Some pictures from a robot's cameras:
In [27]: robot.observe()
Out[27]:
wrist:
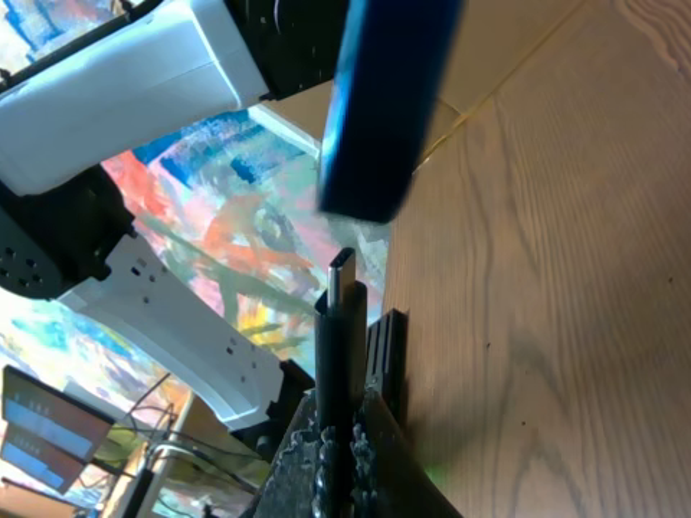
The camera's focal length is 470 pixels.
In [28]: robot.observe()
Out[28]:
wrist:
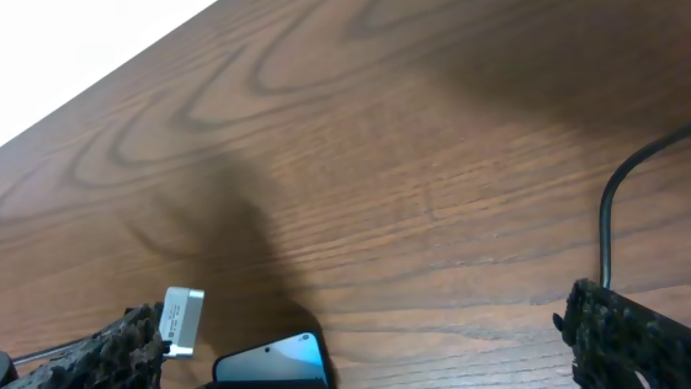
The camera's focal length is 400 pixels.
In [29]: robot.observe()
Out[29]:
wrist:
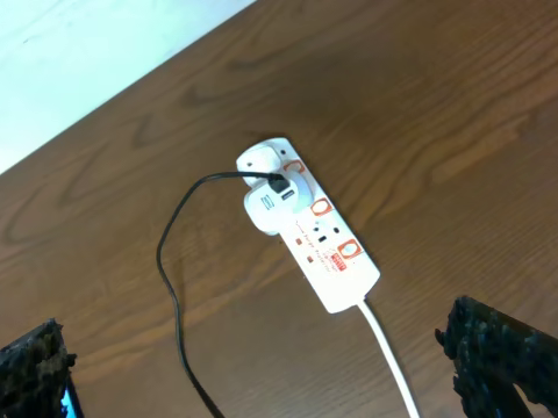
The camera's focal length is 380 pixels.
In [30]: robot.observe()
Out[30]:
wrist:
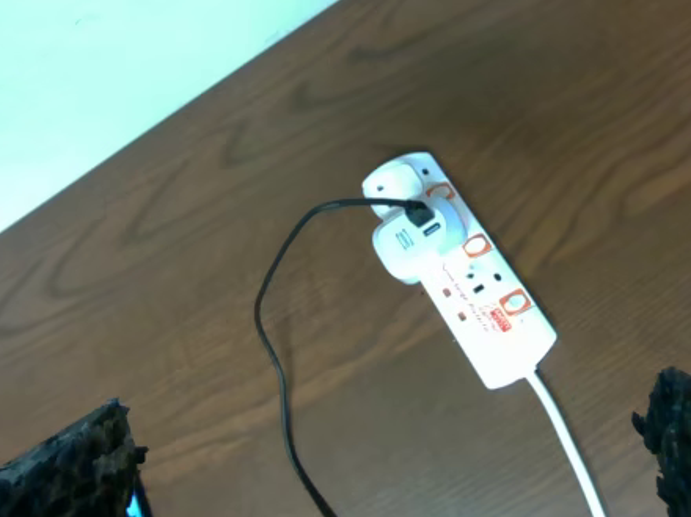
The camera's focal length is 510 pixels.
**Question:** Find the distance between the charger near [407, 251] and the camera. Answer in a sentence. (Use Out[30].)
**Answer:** The camera is 38.4 cm from the charger near [407, 251].

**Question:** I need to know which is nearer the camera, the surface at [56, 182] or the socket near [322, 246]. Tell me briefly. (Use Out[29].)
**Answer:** Going with the socket near [322, 246].

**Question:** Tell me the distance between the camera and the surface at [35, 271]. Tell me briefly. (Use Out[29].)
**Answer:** About 49.0 cm from the camera.

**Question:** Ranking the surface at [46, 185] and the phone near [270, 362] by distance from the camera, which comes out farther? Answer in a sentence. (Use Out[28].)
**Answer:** The surface at [46, 185] is the more distant one.

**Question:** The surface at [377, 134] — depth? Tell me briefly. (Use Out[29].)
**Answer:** 45.0 cm from the camera.

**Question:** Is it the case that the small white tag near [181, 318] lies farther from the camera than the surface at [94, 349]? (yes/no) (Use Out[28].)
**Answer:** Yes.

